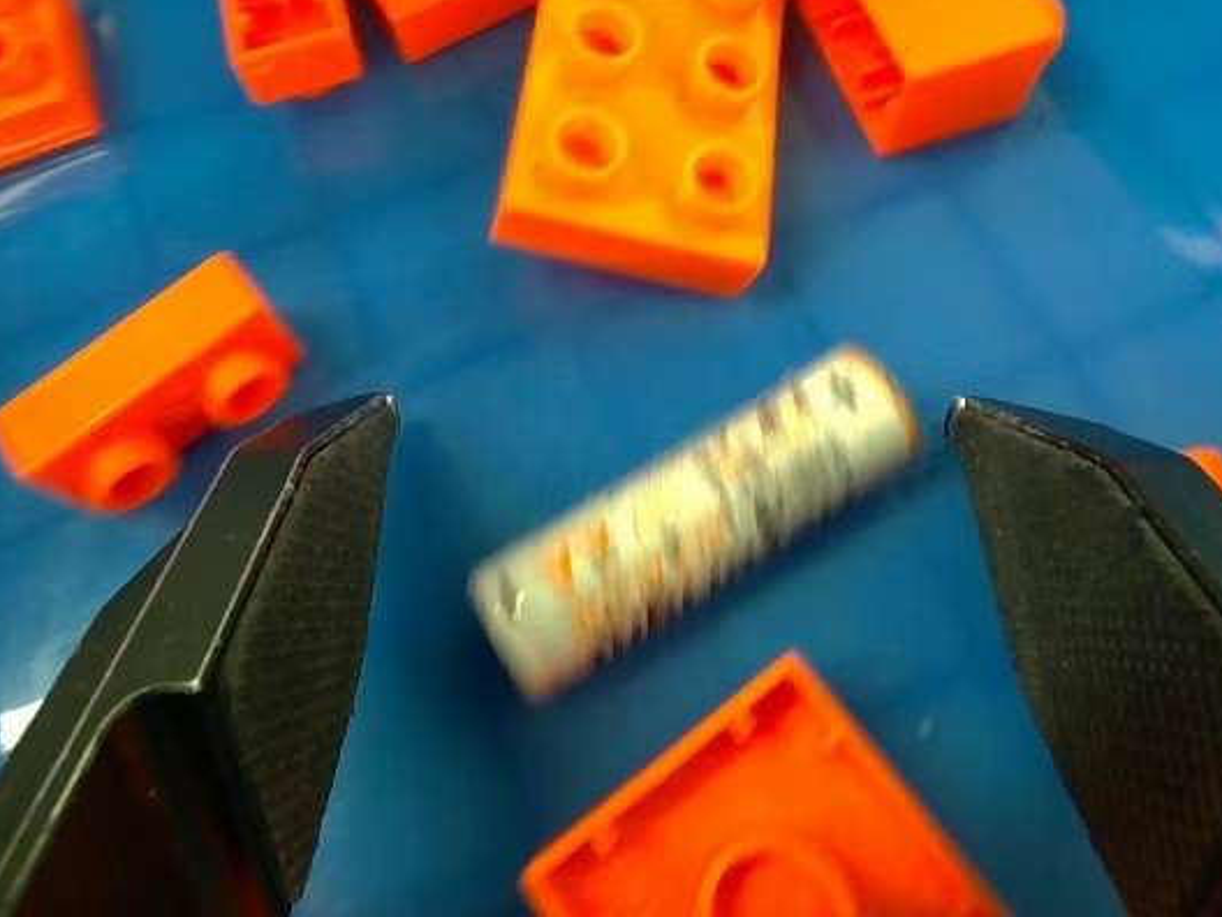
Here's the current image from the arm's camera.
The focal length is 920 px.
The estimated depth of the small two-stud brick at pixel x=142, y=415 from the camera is 0.103m.
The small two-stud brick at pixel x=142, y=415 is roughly 0.017m across.
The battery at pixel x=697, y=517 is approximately 0.014m in width.
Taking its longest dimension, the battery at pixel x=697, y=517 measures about 0.051m.
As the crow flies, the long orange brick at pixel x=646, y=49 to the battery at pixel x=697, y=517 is 0.058m.
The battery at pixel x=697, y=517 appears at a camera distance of 0.094m.
